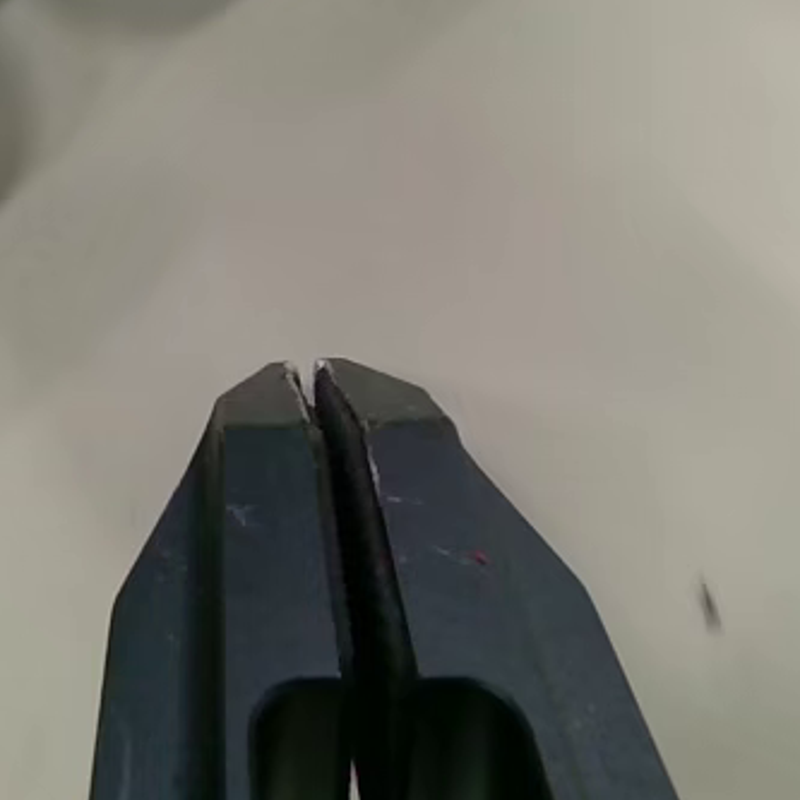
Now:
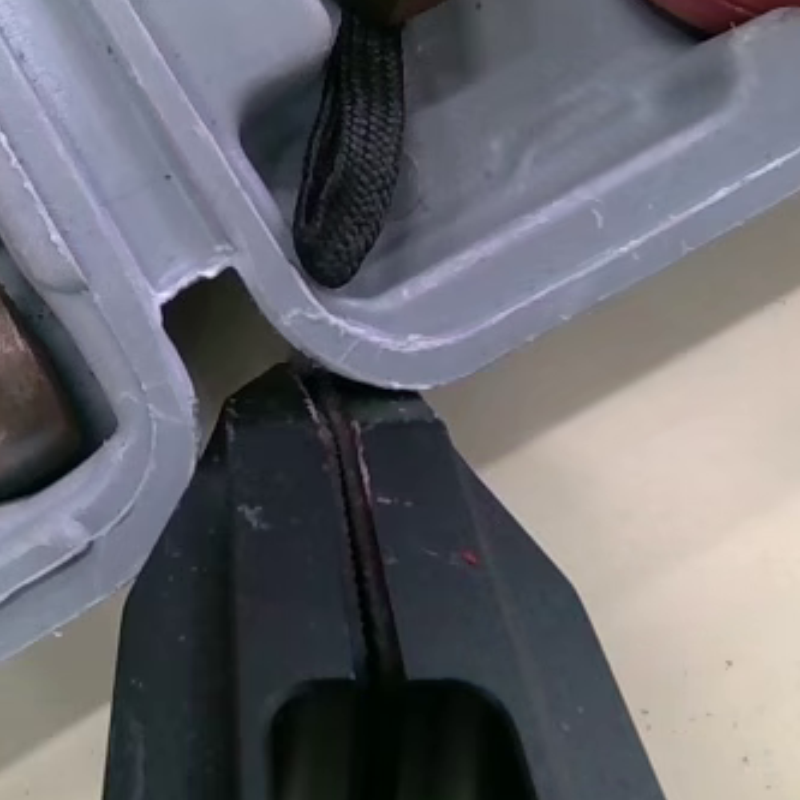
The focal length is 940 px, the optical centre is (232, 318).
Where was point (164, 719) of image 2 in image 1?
on the gripper
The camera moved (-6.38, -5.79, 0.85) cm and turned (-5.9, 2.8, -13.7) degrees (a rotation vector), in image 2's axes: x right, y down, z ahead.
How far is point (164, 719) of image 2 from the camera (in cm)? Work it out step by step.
In image 1: it moves with the camera, so can't triangulate
Depth by eye ≈ 5.6 cm
